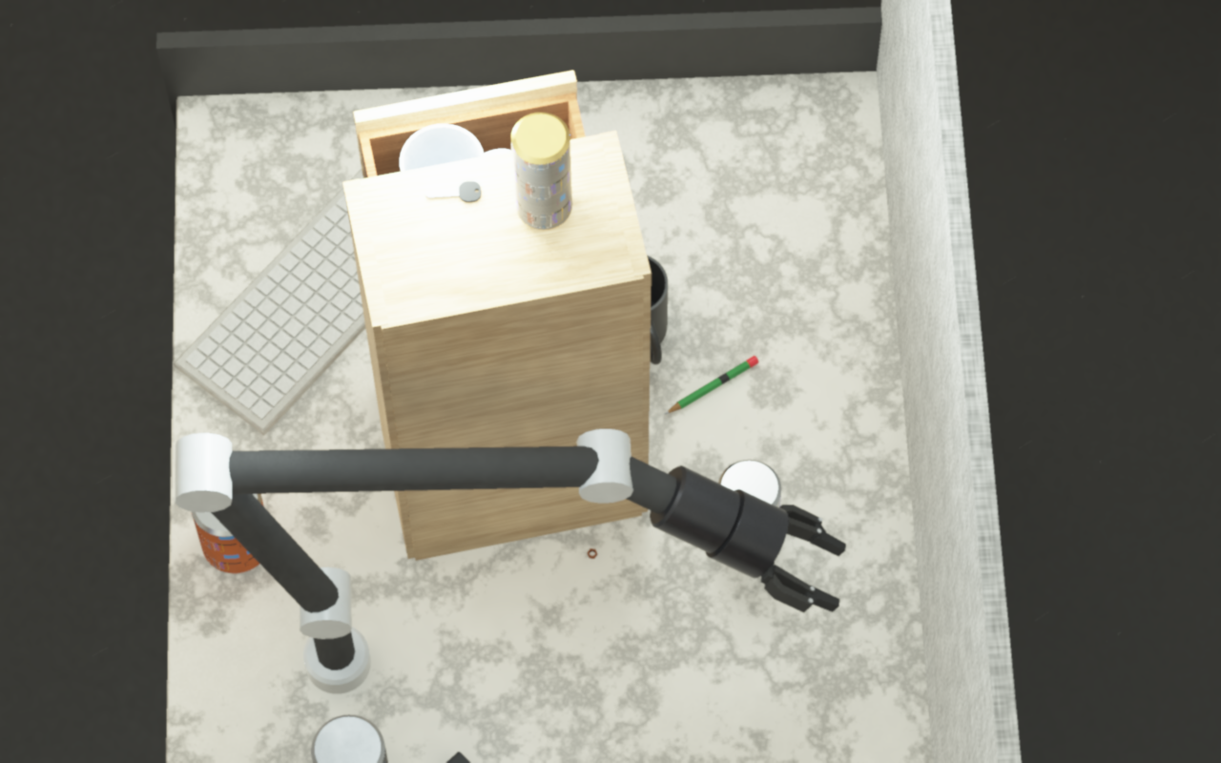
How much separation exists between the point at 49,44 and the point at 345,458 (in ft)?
5.60

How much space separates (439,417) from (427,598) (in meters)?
0.35

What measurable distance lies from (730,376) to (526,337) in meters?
0.55

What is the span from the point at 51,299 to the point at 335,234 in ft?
2.91

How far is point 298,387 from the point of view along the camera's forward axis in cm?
377.1

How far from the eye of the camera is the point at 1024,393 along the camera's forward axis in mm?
4551

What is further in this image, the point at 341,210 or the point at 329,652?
the point at 341,210

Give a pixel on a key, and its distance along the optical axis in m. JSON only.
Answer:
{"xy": [463, 192], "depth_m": 3.253}

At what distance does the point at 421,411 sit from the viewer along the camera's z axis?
3.37 metres

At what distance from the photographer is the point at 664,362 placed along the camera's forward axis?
12.457 feet

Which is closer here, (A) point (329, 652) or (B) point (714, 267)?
(A) point (329, 652)

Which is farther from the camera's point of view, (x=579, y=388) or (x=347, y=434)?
(x=347, y=434)

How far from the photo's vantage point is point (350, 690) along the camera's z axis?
11.916ft

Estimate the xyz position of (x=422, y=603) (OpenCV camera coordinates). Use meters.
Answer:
(-0.198, 0.233, 3.679)

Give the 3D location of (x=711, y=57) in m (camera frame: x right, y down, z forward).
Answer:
(0.112, -0.362, 3.910)

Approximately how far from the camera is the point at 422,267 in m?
3.22

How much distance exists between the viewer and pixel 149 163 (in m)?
4.70

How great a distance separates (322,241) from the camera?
384.3 cm
